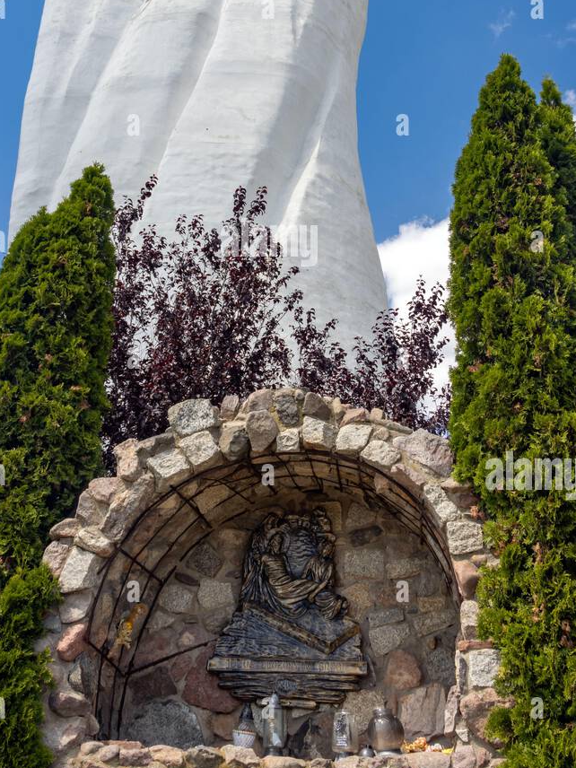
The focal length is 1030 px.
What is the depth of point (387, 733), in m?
5.195
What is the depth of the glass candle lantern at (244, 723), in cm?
526.6
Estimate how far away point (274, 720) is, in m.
5.398
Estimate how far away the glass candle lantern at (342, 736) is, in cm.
530.5
